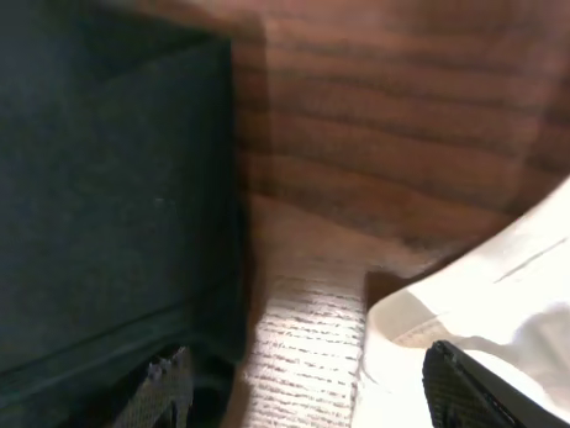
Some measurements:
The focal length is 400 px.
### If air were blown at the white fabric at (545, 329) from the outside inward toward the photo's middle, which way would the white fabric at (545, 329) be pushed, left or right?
Left

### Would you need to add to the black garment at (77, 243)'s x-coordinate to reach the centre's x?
Yes

